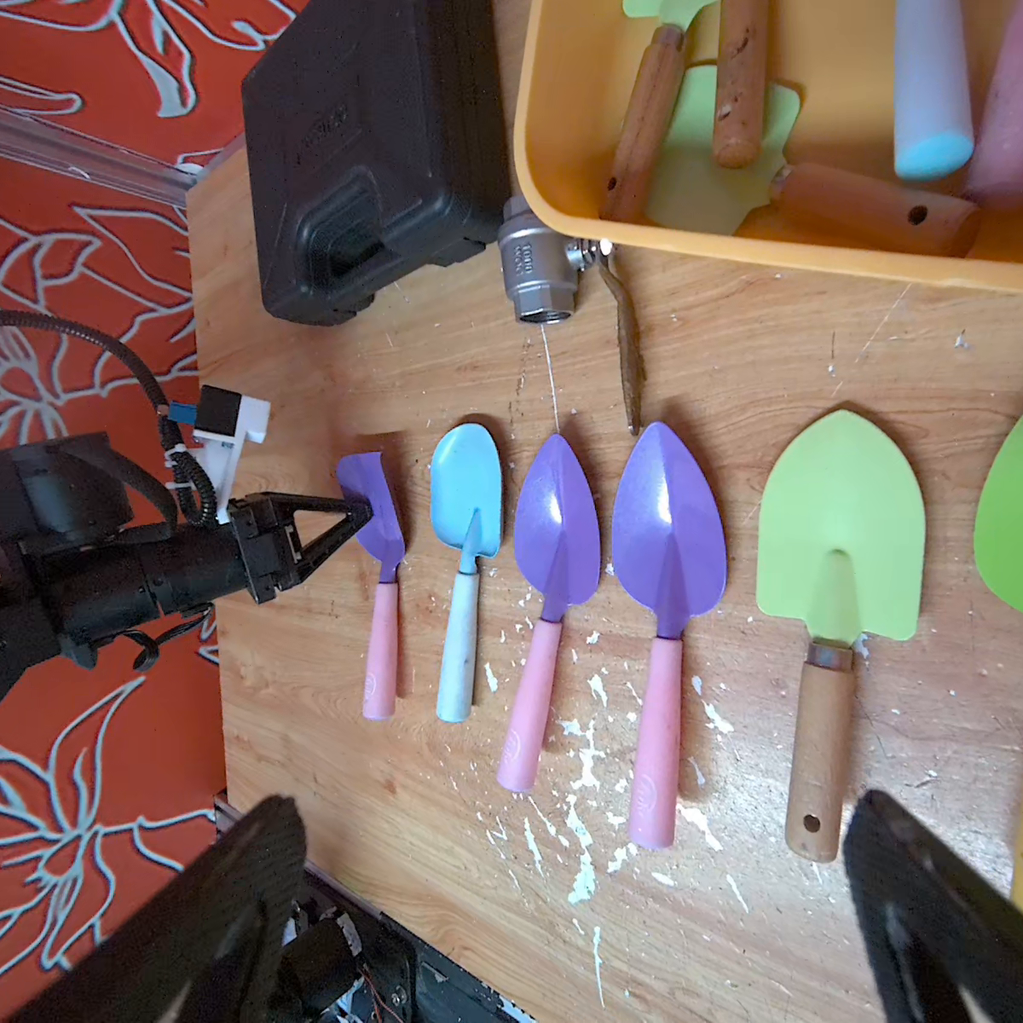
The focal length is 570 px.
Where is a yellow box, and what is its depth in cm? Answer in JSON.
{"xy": [812, 40], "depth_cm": 26.4}
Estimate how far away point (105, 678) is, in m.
0.66
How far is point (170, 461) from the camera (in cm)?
40.8
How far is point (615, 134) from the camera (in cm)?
32.3
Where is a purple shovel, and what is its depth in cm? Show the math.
Location: (556, 520)
Opposite edges: (544, 740), (564, 439)
Span in pixels = √((564 − 544)² + (740 − 439)²) = 302 px
True span ≈ 18.4 cm
Distance = focal length × true span / span in pixels = 570 × 18.4 / 302 = 34.7 cm
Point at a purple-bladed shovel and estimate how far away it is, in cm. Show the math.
Location: (363, 481)
Opposite edges: (365, 454), (393, 711)
Span in pixels = √((393 − 365)² + (711 − 454)²) = 259 px
True span ≈ 20.0 cm
Distance = focal length × true span / span in pixels = 570 × 20.0 / 259 = 44.0 cm
